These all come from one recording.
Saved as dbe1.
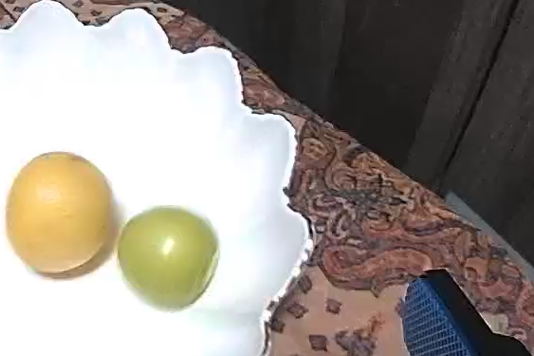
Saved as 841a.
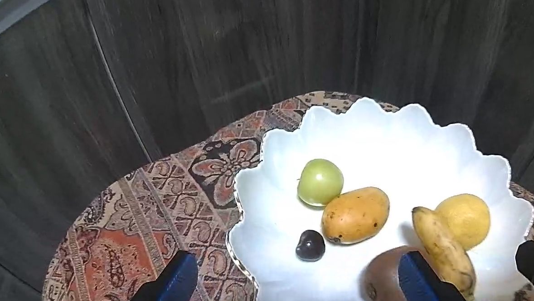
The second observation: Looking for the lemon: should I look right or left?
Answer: Right
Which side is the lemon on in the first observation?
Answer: Left
